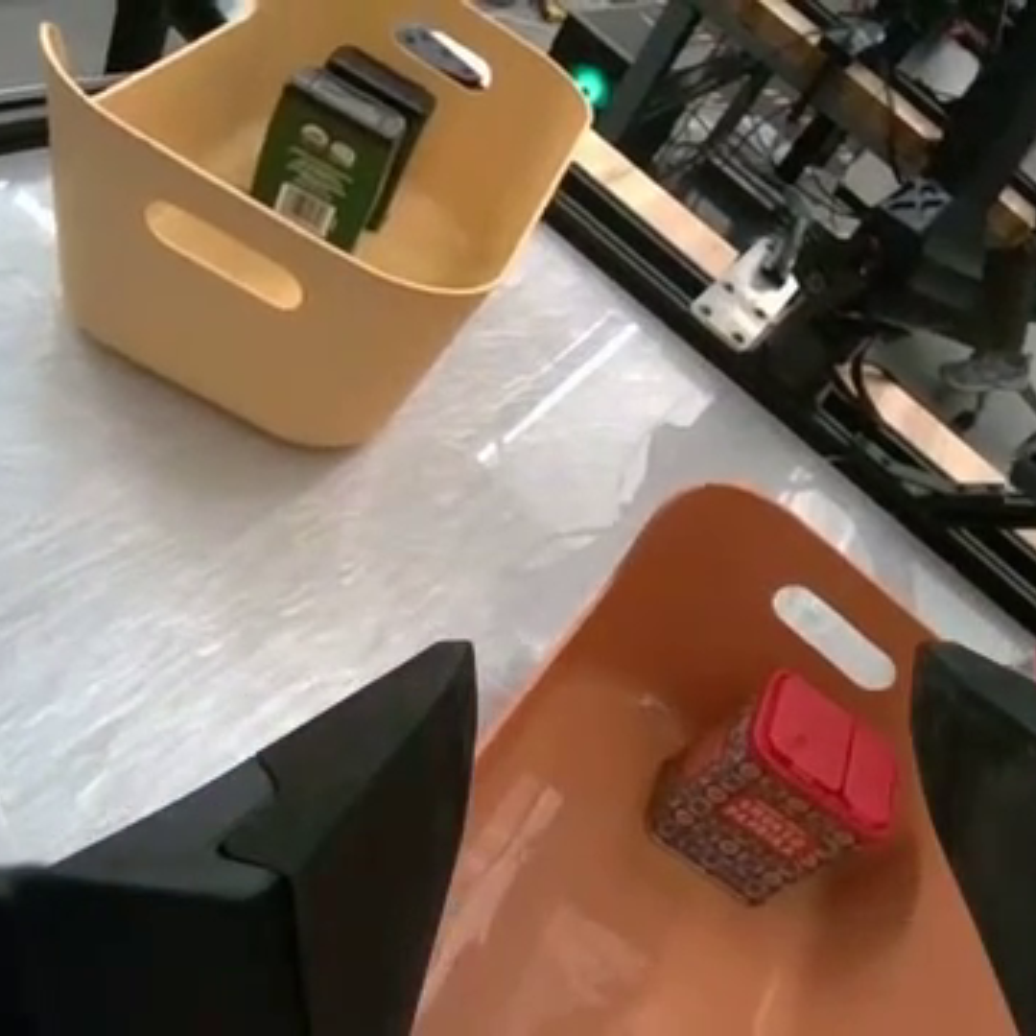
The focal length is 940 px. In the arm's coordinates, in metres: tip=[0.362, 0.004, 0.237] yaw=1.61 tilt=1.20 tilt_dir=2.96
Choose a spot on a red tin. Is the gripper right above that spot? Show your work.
Red tin: pixel (772, 784)
Where the gripper would land: below the image
Gap right in the image ≈ 0.149 m
Gap up in the image ≈ 0.115 m
Image right, in the arm's axes = (cos(yaw), sin(yaw)) = (cos(1.61), sin(1.61)) = (-0.039, 0.999)
Image up, in the arm's axes = (-sin(yaw), cos(yaw)) = (-0.999, -0.039)
Move = gap right × image right + gap up × image up = 0.149 × (-0.039, 0.999) + 0.115 × (-0.999, -0.039) = (-0.121, 0.144) m
Target = tip + move = (0.362, 0.004) + (-0.121, 0.144) = (0.241, 0.148) m
Distance to move = √((-0.121)² + 0.144²) = 0.188 m
Lined up (within 0.02 m)? 0.188 ≥ 0.02, so no
